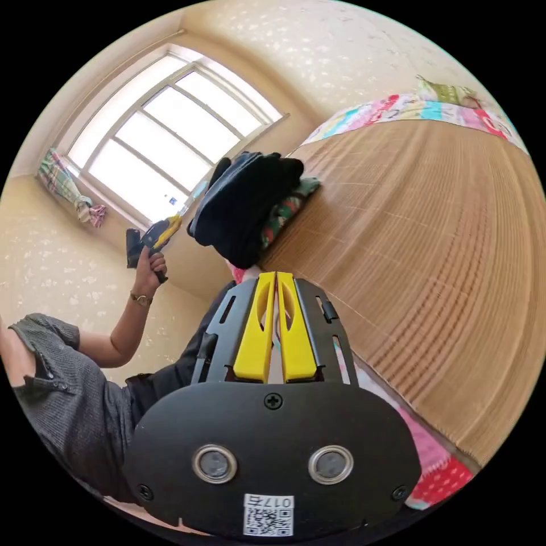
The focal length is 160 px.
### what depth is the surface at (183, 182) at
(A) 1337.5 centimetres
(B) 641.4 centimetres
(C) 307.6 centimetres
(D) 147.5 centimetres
(D)

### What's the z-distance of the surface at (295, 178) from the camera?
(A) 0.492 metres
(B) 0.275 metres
(A)

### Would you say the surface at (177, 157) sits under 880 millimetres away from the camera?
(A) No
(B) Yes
(A)

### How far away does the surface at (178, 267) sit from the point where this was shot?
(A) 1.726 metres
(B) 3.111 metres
(A)

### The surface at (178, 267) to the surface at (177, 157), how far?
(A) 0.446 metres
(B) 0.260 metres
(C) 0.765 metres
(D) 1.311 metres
(D)

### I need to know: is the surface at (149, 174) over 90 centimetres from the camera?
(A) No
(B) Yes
(B)

